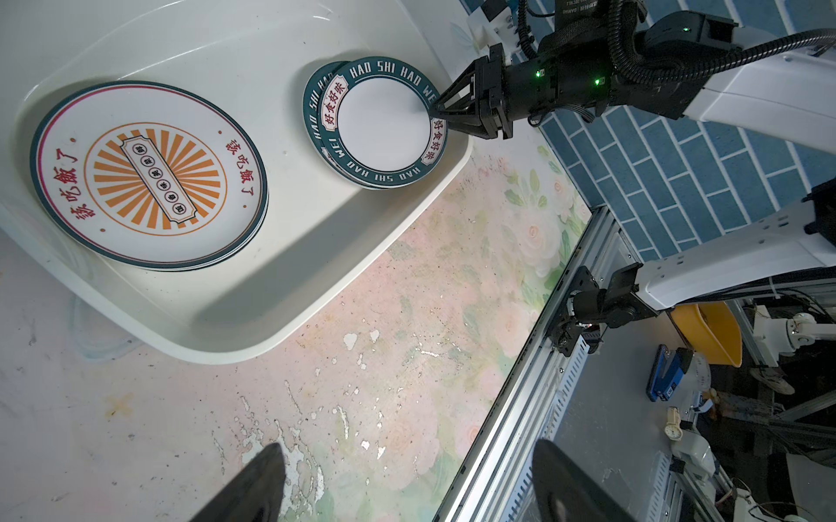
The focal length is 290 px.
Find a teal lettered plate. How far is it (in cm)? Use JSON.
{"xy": [384, 140], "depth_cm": 42.0}
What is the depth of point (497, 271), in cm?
53.6
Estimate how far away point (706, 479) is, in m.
0.691
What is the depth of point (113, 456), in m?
0.269
